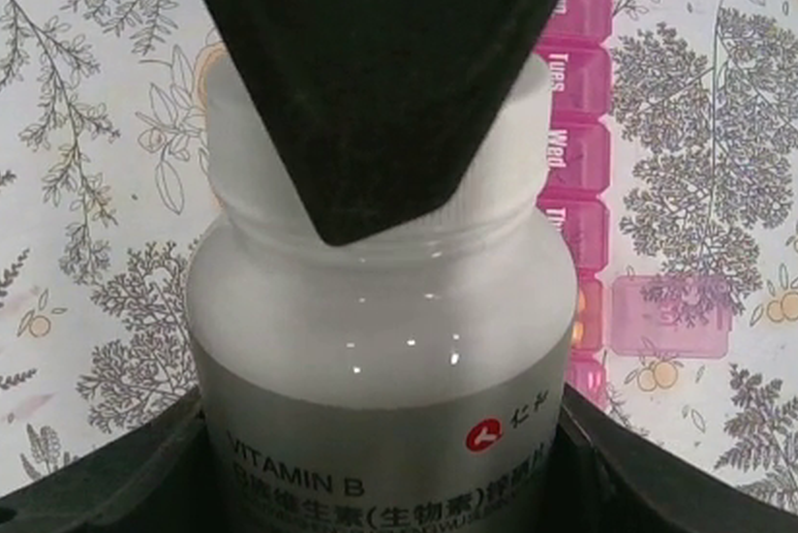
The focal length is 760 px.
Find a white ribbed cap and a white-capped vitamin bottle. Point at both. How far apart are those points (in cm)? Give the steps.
White ribbed cap: pixel (506, 175), depth ≈ 7.8 cm
White-capped vitamin bottle: pixel (382, 373), depth ≈ 8.0 cm
Difference in the image plane ≈ 2.4 cm
Depth difference = 8.0 - 7.8 = 0.2 cm
Distance = √(difference in the image plane² + depth difference²) = √(2.4² + 0.2²) = 2.4 cm
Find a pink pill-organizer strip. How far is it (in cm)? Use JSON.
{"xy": [580, 28], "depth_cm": 27.7}
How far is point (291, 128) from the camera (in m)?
0.062
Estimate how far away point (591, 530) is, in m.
0.092
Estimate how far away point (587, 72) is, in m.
0.275
